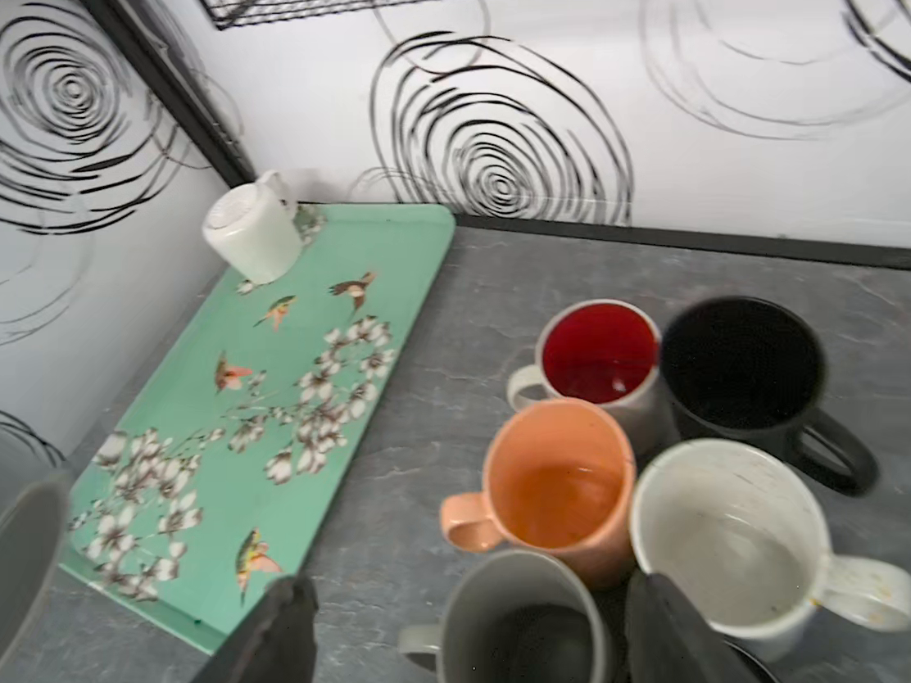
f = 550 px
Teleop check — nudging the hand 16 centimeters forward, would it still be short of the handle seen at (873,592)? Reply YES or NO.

NO.

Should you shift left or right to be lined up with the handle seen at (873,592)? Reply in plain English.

Right, judging by the image.

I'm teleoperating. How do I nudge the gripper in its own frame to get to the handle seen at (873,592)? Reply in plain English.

It's 18.2 centimeters right, 13.7 centimeters down and 9.8 centimeters forward.

